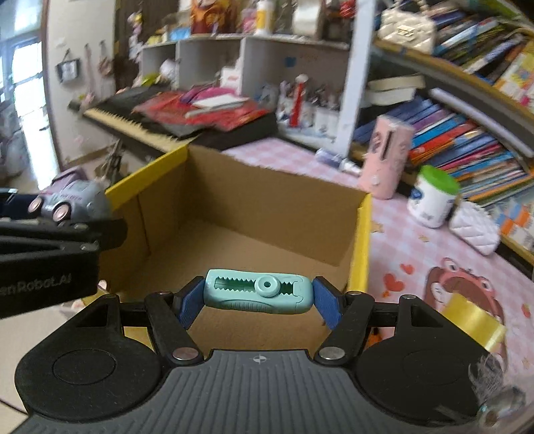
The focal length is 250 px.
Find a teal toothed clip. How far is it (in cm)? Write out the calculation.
Pixel: (259, 295)
Endpoints: (257, 312), (260, 273)
Apparent span = sqrt((260 - 257)^2 + (312 - 273)^2) = 39 px
True span ≈ 2.2 cm
Distance from the camera = focal length * true span / apparent span = 250 * 2.2 / 39 = 14.1 cm
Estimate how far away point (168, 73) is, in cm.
106.2
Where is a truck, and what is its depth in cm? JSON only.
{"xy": [72, 197], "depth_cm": 11.6}
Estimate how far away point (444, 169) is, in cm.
48.9
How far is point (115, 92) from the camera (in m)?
1.96
